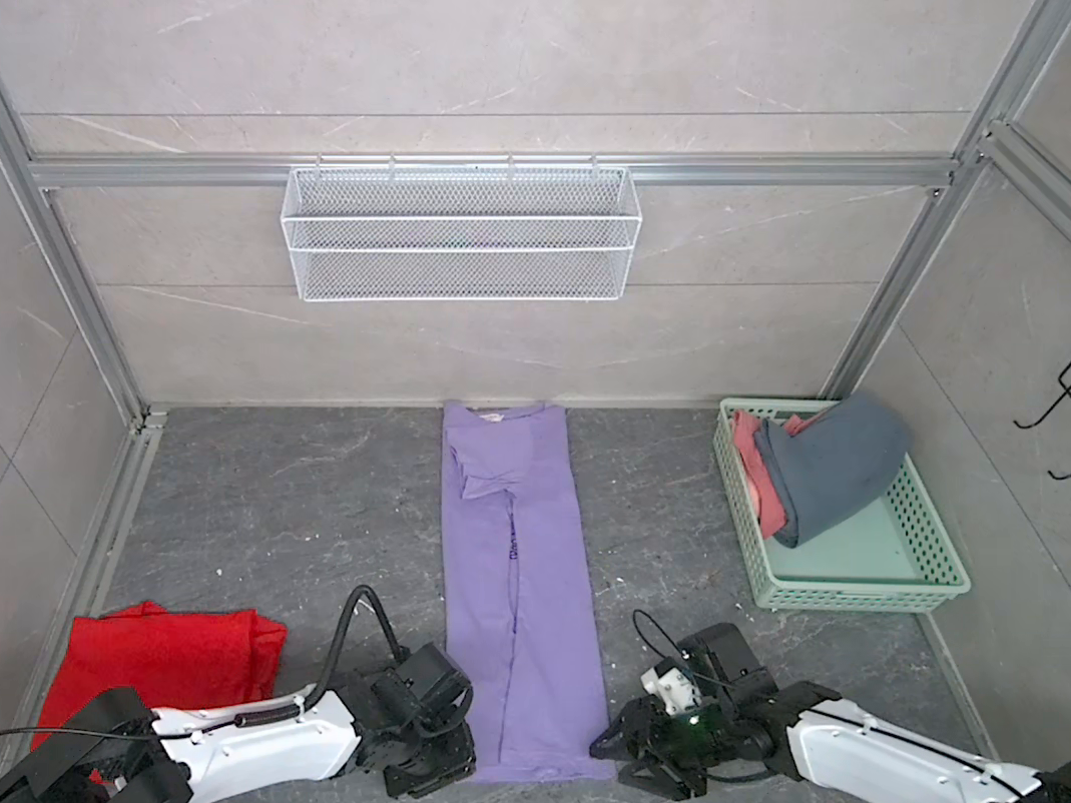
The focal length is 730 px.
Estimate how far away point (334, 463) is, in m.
1.162
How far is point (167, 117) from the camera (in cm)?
89.2
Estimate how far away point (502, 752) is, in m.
0.857
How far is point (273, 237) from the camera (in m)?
0.877
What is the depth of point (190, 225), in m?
1.018
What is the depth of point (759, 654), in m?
0.951
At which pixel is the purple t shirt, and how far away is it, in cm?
(526, 649), 94.1 cm
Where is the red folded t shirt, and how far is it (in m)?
(228, 660), 0.898 m
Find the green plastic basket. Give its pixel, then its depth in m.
(899, 552), 1.044 m
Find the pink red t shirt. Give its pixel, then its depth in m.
(770, 504), 1.015 m
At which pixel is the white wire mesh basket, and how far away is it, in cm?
(511, 224), 98.2 cm
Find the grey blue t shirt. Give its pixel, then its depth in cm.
(837, 468), 101.4 cm
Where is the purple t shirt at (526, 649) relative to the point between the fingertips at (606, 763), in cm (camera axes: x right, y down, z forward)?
-8.3, -10.8, 9.7
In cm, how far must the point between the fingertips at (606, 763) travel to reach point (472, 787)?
15.8
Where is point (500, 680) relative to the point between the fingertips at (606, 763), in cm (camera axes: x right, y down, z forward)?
-11.8, -7.5, 7.5
